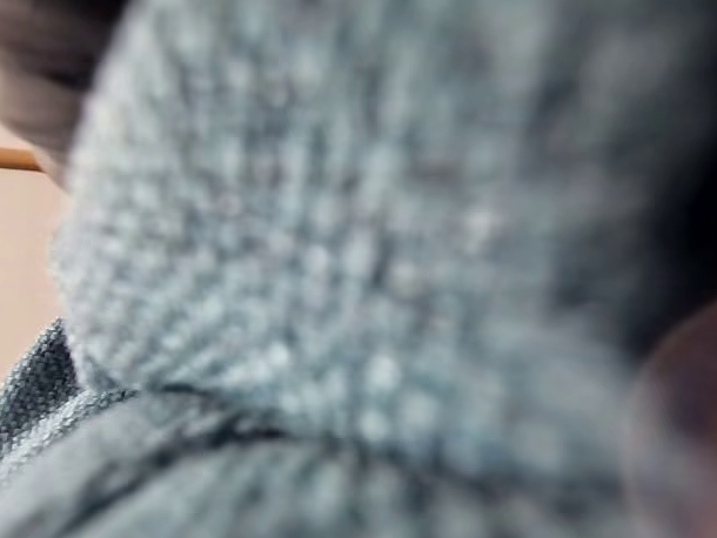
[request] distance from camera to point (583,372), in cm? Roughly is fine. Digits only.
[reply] 9
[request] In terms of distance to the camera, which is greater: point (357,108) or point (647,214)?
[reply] point (647,214)
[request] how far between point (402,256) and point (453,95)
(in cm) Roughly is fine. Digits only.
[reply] 4
